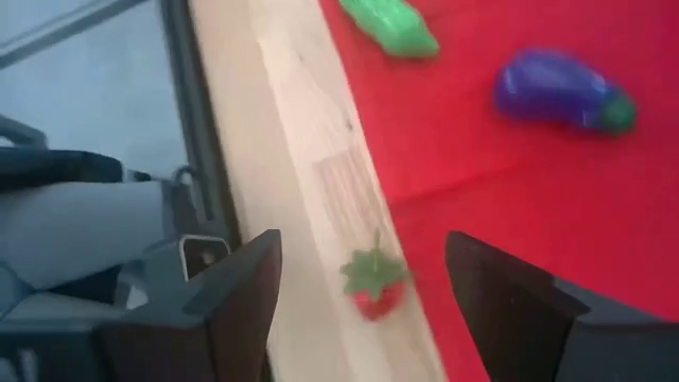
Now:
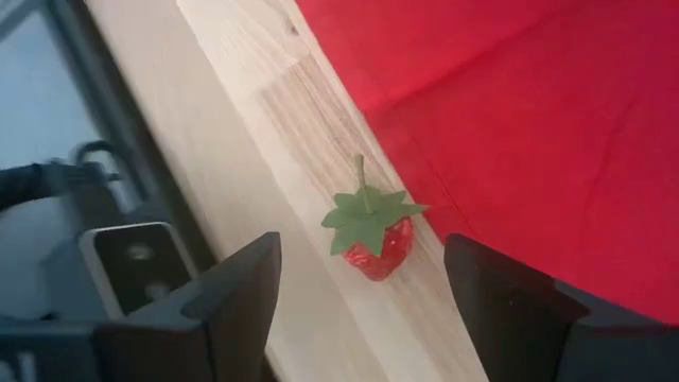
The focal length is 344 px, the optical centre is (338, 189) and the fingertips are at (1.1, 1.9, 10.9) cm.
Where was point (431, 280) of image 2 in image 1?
[410, 333]
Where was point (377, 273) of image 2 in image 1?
[370, 316]
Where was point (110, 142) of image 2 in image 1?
[195, 168]
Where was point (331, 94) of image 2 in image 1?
[367, 179]
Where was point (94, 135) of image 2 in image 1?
[185, 159]
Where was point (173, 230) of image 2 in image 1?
[228, 248]
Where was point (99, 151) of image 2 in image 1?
[187, 173]
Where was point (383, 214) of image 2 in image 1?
[385, 274]
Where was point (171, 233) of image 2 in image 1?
[227, 250]
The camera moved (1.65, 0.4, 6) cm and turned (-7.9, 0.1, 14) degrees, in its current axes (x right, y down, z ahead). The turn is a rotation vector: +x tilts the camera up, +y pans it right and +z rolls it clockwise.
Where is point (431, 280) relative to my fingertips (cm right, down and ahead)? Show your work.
Match in image 1: (410, 333)
Lens distortion: small
Without the rotation = (410, 333) rotated by (7.9, -0.1, -14) degrees = (432, 260)
Shift in y = 260 - 280 = -20 px
Pixels from centre = 260 - 189 = 71 px
Depth = (focal length · move down - pixels from centre · move ahead) / shift = (344 · 0.4 - 71 · 6) / (-20) = (137.6 - 426) / (-20) = -288.4 / (-20) = 14.4 cm
Right of the camera = (x - centre x) · depth / focal length = (431 - 338) · 14.4 / 344 = 3.9 cm
Down from the camera = (y - centre y) · depth / focal length = (280 - 189) · 14.4 / 344 = 3.8 cm
From the fingertips = (right, down, depth) - fingertips = (3.9, 3.8, 14.4) - (1.1, 1.9, 10.9) = (2.8, 1.9, 3.5) cm
Between the fingers? no
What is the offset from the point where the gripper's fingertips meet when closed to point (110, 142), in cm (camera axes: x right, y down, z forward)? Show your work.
Match in image 1: (195, 168)
Lens distortion: small
Without the rotation = (195, 168) rotated by (7.9, -0.1, -14) degrees = (186, 156)
Shift in x = 186 - 110 = 76 px
Pixels from centre = 186 - 338 = -152 px
Depth = (focal length · move right - pixels from centre · move ahead) / shift = (344 · 1.65 - (-152) · 6) / 76 = (567.6 - (-912)) / 76 = 1479.6 / 76 = 19.5 cm
Right of the camera ≈ -13.1 cm
Down from the camera ≈ -2.7 cm
From the fingertips = (right, down, depth) - fingertips = (-13.1, -2.7, 19.5) - (1.1, 1.9, 10.9) = (-14.2, -4.6, 8.6) cm
Between the fingers? no
